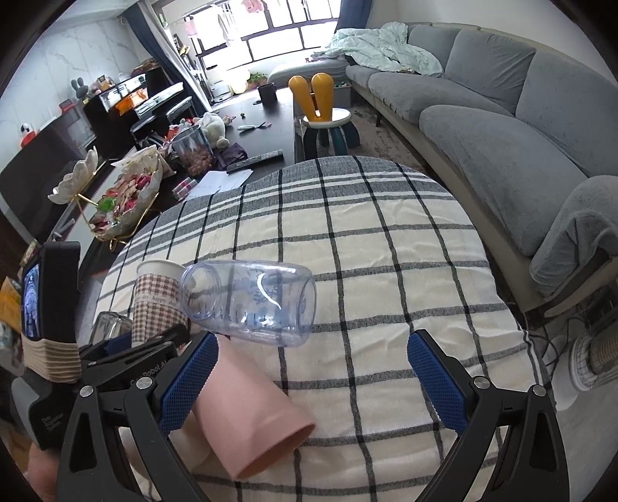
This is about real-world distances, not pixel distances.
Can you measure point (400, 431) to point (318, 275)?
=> roughly 169 millimeters
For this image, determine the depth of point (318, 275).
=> Somewhere near 244 millimeters.
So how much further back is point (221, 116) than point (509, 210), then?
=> Point (221, 116) is farther by 627 millimeters.
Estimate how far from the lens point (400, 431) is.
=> The camera is 146 millimeters from point (400, 431).
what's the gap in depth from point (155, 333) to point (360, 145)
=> Approximately 1127 millimeters.
